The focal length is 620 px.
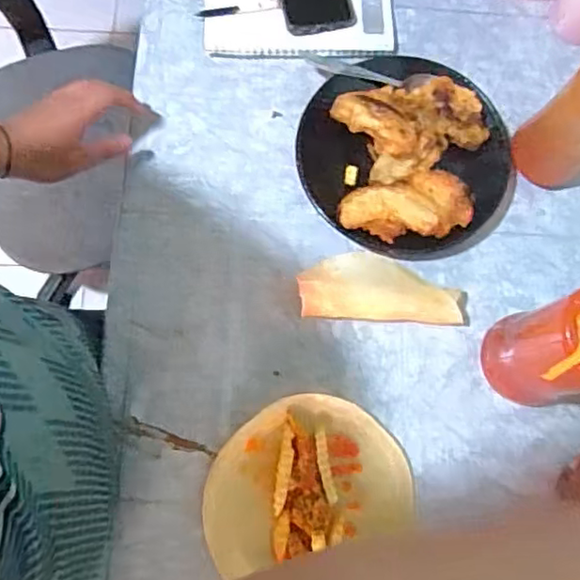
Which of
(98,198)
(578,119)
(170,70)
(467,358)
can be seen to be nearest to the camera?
(578,119)

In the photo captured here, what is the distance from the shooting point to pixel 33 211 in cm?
110.2

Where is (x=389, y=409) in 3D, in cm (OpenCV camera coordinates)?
(9.6, 11.3, 59.7)

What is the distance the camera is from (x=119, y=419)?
1.944ft

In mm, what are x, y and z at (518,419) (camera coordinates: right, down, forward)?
(220, 124, 595)

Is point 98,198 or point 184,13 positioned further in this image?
point 98,198

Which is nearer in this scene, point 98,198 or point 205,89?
point 205,89

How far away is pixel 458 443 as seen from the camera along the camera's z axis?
1.944 feet

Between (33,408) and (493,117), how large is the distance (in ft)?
1.667

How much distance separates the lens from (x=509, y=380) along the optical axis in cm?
57.8

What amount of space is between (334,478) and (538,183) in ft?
1.201

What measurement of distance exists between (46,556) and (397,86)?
0.520 metres

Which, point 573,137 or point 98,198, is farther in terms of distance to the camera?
point 98,198

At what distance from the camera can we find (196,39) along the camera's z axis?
672mm

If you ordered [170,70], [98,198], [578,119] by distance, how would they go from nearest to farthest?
[578,119] → [170,70] → [98,198]

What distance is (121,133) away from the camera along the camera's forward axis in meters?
0.608

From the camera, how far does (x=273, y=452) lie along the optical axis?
58.8 centimetres

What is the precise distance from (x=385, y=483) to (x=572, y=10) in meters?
0.551

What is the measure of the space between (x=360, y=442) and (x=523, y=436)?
0.156 meters

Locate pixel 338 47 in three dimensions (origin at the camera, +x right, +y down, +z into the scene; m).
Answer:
(0.054, -0.271, 0.671)

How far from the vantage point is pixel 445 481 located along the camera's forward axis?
0.586 meters

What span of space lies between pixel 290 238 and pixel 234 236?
57 mm

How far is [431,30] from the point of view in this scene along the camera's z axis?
0.683 meters
